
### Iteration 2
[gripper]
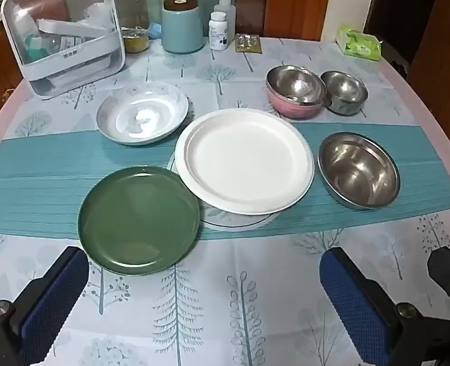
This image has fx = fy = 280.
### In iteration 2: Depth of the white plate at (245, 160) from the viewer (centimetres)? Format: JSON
{"answer_cm": 45.7}

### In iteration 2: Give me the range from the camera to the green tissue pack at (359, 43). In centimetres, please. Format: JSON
{"answer_cm": 69.9}


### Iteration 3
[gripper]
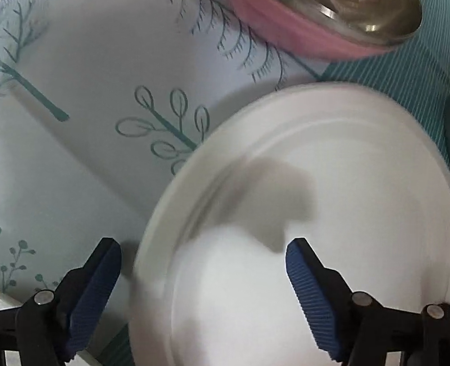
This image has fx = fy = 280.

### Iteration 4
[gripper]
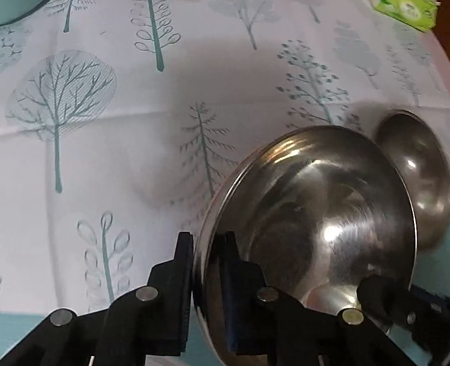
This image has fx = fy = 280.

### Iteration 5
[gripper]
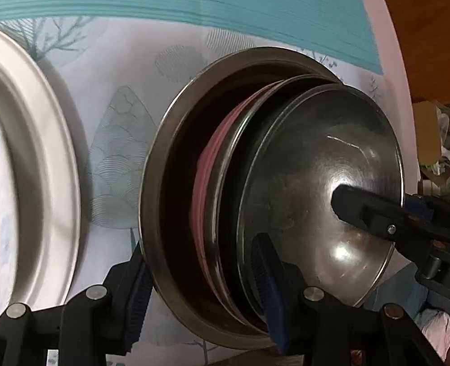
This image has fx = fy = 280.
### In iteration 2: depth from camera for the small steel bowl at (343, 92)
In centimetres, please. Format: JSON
{"answer_cm": 54.3}

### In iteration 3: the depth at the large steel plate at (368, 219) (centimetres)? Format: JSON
{"answer_cm": 13.1}

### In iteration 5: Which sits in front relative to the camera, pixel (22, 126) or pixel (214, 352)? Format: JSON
{"answer": "pixel (22, 126)"}

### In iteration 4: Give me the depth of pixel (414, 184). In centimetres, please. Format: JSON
{"answer_cm": 20.0}

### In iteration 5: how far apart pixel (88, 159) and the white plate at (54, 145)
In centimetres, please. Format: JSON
{"answer_cm": 2.6}

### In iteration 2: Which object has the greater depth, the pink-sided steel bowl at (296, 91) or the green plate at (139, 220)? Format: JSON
{"answer": "pink-sided steel bowl"}

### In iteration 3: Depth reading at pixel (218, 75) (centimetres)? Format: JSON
{"answer_cm": 12.0}

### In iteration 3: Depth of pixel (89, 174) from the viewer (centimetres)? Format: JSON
{"answer_cm": 10.6}

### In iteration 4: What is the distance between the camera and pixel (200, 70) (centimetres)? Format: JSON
{"answer_cm": 21.6}

